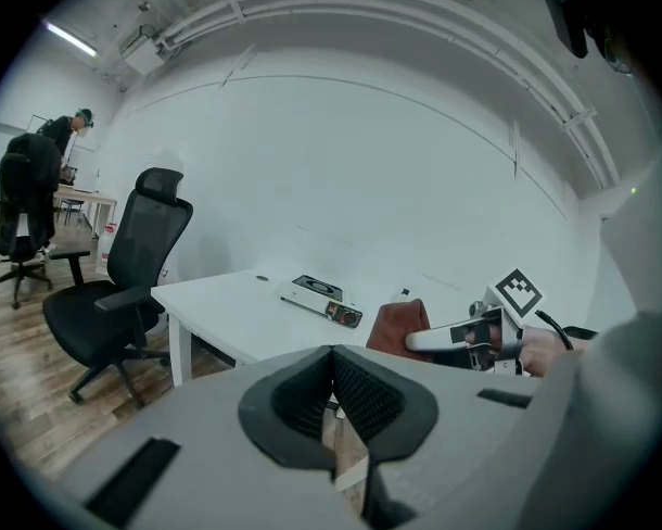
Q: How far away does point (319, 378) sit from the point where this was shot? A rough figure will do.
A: 91 millimetres, roughly.
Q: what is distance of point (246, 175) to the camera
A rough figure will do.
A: 872 millimetres from the camera.
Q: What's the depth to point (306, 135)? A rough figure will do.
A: Looks like 824 millimetres.
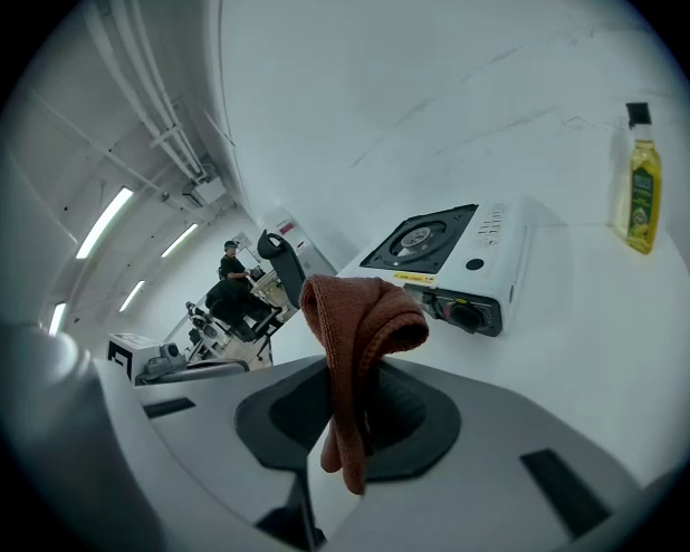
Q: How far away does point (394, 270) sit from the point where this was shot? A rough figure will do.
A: 298 millimetres, roughly.
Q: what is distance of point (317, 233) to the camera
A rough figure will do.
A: 1292 millimetres from the camera.
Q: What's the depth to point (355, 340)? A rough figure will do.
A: Looks like 92 millimetres.
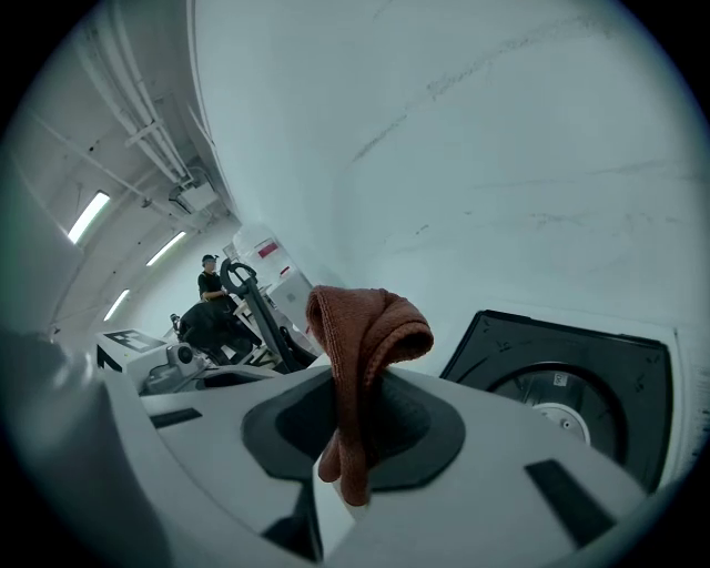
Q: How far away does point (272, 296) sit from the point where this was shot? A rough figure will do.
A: 1149 millimetres, roughly.
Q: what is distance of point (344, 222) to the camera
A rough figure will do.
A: 354 millimetres from the camera.
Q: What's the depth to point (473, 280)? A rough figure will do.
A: Looks like 203 millimetres.
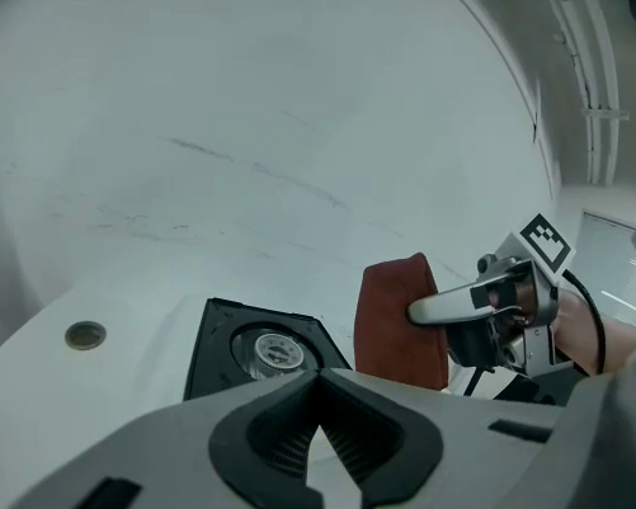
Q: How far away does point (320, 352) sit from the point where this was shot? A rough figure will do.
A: 270 millimetres, roughly.
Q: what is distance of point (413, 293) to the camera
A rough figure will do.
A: 177 millimetres from the camera.
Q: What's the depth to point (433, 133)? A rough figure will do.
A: Looks like 413 millimetres.
